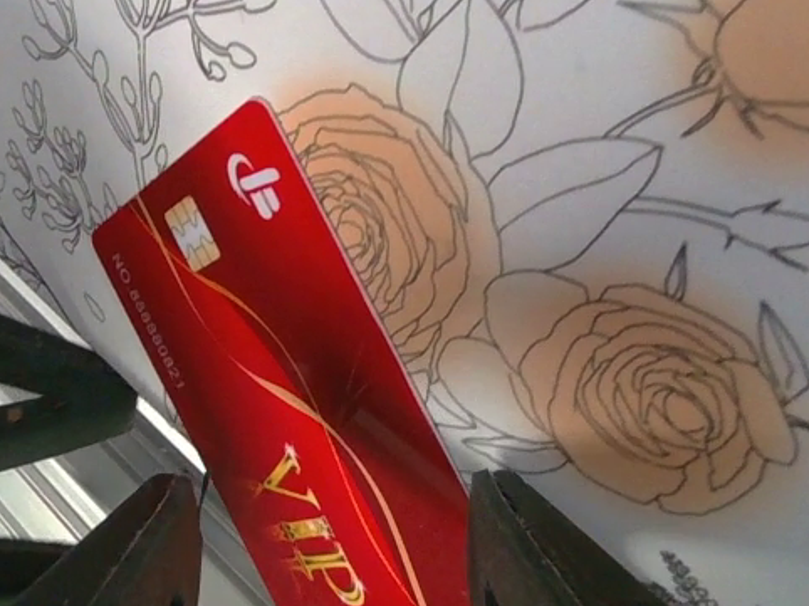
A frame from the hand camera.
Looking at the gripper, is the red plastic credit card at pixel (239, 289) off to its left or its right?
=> left
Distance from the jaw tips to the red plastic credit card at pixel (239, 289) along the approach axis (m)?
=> 0.027
